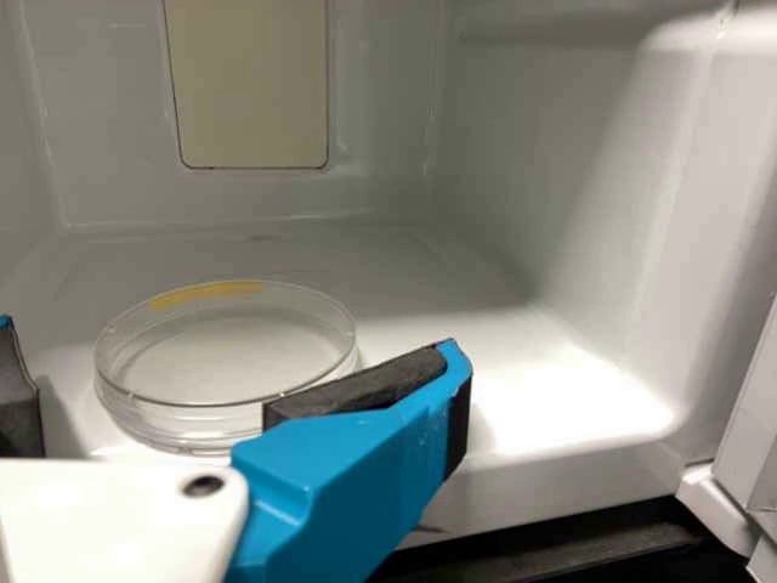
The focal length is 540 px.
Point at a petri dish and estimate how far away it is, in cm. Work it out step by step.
Pixel: (190, 363)
Edge pixels: (114, 418), (324, 294)
Apparent size = sqrt((324 - 114)**2 + (418 - 294)**2) = 244 px
True size ~ 10.0 cm
Distance = focal length * true size / apparent size = 540 * 10.0 / 244 = 22.1 cm
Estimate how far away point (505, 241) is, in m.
0.339
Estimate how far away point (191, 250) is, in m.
0.369
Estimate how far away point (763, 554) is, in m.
0.180
